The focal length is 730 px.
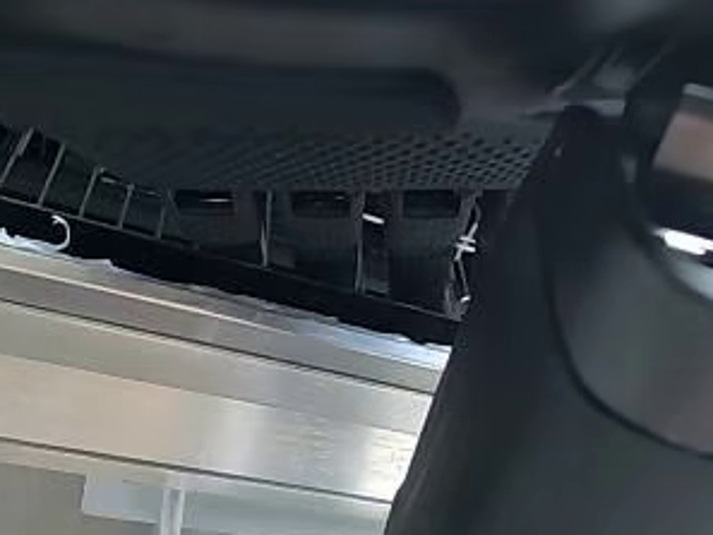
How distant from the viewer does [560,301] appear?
0.062 m

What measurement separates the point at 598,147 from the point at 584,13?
0.013 metres

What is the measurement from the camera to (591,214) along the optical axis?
62mm

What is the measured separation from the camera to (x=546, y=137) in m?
0.071

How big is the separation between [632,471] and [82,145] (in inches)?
2.28

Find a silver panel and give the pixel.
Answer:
[138, 466]

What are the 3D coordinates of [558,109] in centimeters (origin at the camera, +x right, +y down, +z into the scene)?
(1.8, -1.4, 6.4)

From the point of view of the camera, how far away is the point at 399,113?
64 millimetres

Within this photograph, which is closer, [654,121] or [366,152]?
[654,121]

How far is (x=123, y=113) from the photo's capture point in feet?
0.209

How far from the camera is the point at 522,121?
6.9 centimetres

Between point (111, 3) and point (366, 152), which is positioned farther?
point (366, 152)

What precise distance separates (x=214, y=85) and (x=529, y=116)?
0.028 meters

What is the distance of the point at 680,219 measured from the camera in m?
0.061

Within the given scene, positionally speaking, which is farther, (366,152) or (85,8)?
(366,152)

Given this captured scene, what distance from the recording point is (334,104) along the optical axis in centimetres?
6.3

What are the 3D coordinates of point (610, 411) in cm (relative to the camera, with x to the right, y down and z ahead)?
(2.2, 1.2, 6.0)
